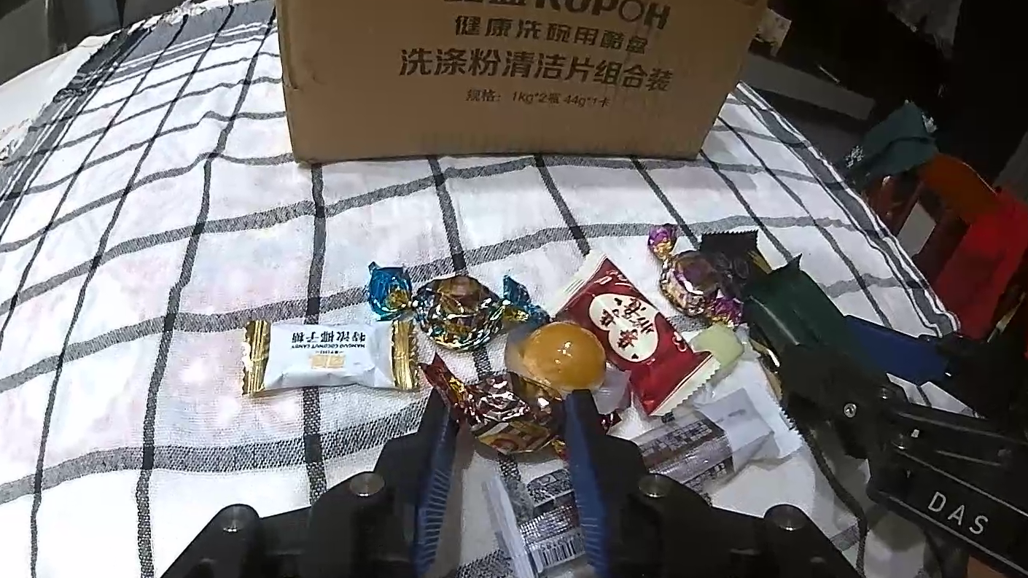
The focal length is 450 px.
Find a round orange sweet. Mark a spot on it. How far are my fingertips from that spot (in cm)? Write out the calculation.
Where the fingertips would meet: pixel (509, 405), depth ≈ 13.1 cm
Round orange sweet: pixel (562, 357), depth ≈ 13.7 cm
Forward = object depth - fingertip depth = 13.7 - 13.1 = 0.6 cm
Right of the fingertips ≈ 1.6 cm
Down from the fingertips ≈ -1.3 cm
Distance = √(forward² + right² + down²) = √(0.6² + 1.6² + (-1.3)²) = 2.1 cm
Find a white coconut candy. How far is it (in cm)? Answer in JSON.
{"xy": [330, 357], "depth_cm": 12.9}
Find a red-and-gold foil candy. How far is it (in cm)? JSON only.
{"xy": [509, 412], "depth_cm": 11.5}
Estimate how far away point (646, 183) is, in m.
0.232
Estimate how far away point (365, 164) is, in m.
0.204
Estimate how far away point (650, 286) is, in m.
0.183
